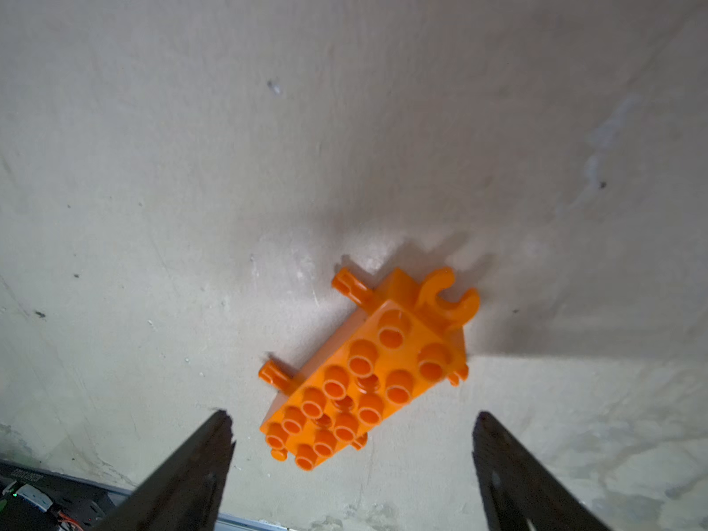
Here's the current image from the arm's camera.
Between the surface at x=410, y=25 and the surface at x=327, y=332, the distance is 10.1 cm.
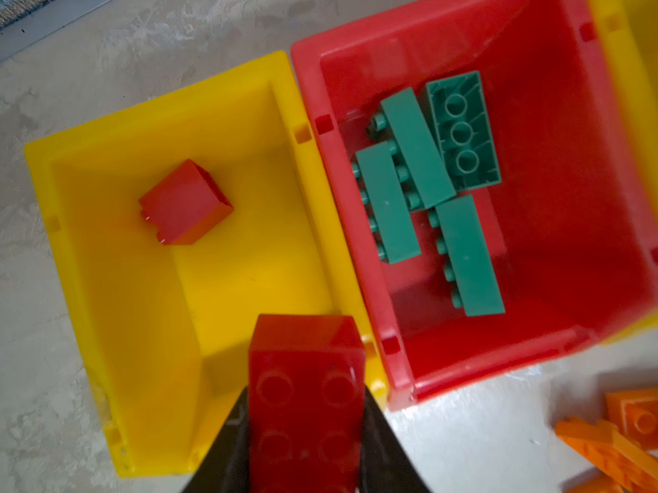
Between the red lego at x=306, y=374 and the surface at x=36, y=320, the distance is 23.4 cm.
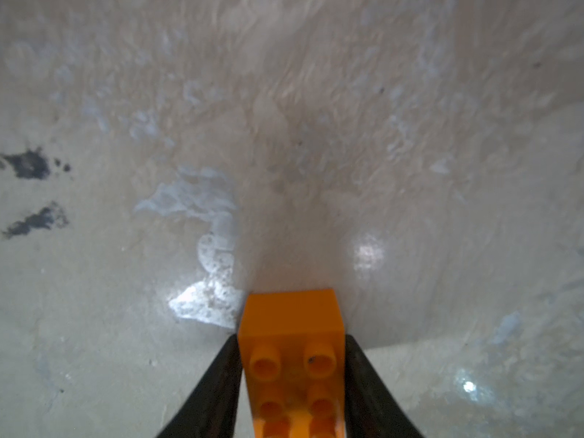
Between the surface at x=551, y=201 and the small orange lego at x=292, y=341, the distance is 9.4 cm.
